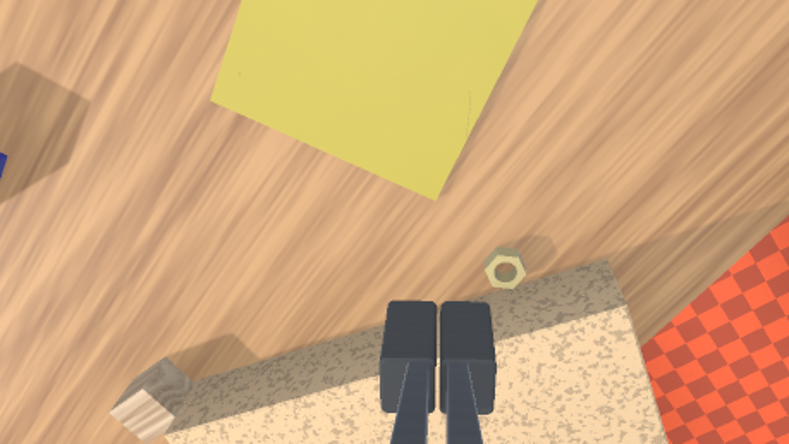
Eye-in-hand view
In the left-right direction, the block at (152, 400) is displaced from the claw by 4.3 inches to the left.
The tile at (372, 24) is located 4.2 inches from the end effector's fingertips.
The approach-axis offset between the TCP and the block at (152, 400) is 3.0 inches.
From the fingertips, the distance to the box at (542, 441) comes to 4.5 inches.
